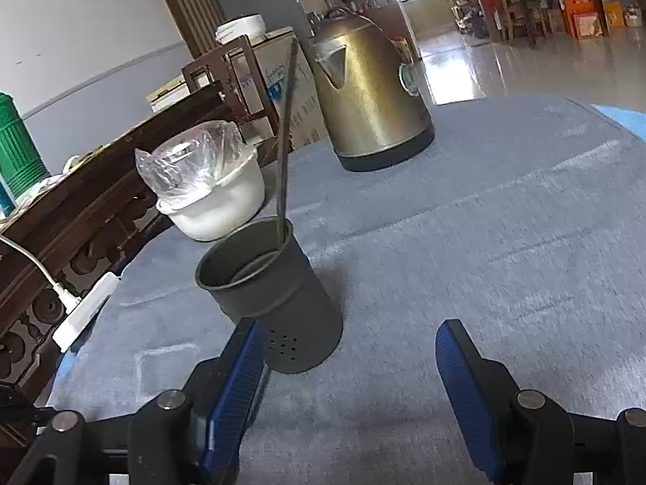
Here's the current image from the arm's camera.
Does a tool sliding straight from the brass-coloured kettle to the dark holder cup move toward the image's left edge?
A: yes B: no
Answer:
A
Would a left-to-right scan of this photo reach the dark holder cup before the brass-coloured kettle?
A: yes B: no
Answer:
A
If they were exactly equal in size, which would fill more of the frame: the brass-coloured kettle or the dark holder cup?
A: the brass-coloured kettle B: the dark holder cup
Answer:
B
If a sorter got both items wrong, which would it have put in the 'large' bin: the dark holder cup or the brass-coloured kettle?
A: the dark holder cup B: the brass-coloured kettle
Answer:
A
Suppose the length of the dark holder cup minus the length of the brass-coloured kettle came out below zero. Must something have gone wrong?
A: yes B: no
Answer:
B
Judging sizes from this photo as if everything were the same distance away, would you overestimate or underestimate the size of the brass-coloured kettle relative to the dark holder cup?
A: overestimate B: underestimate
Answer:
B
